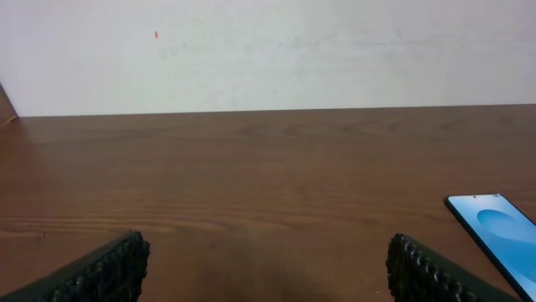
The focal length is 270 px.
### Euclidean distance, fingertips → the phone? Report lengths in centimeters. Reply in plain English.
From the fingertips, the distance to the phone comes to 33.4 centimeters.

